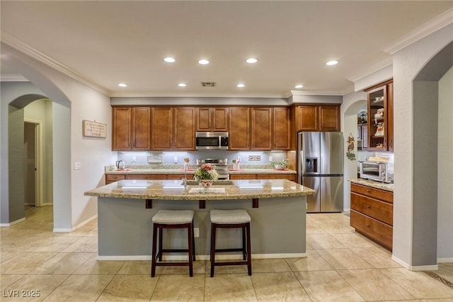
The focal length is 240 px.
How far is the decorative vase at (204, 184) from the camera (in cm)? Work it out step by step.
Edge pixels: (198, 183), (212, 183)
True size ≈ 16.8 cm
Apparent size = 212 − 198 = 14 px
Distance = focal length × true size ÷ apparent size = 240 × 16.8 ÷ 14 = 288.0 cm
